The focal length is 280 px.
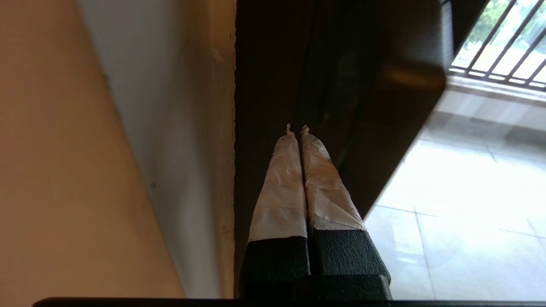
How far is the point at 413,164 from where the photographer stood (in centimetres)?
159.2

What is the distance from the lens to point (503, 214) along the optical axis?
1423 millimetres

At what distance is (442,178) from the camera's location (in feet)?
5.069

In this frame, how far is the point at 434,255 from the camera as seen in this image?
1225 mm

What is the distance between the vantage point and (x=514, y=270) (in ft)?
4.003

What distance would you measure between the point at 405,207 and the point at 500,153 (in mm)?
895

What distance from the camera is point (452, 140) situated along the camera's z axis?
1.761 metres

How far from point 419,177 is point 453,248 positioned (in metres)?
0.411

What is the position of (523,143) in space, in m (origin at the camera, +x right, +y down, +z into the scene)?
(1.661, -0.095, 1.813)

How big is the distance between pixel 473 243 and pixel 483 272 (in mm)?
137

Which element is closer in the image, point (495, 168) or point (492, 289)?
point (492, 289)

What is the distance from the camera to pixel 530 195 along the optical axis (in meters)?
1.530

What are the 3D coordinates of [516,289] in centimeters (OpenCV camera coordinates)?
(103.3, 55.9, 116.0)

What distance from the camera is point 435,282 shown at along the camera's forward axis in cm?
114.3

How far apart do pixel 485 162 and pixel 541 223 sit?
0.413 meters

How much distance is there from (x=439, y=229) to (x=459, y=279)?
0.234 meters

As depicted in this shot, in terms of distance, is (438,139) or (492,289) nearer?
(492,289)

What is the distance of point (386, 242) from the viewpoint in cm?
124.6

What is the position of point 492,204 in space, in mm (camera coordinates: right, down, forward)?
(1168, 249, 1453)

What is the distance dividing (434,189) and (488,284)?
48.8 centimetres

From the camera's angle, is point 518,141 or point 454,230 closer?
point 454,230
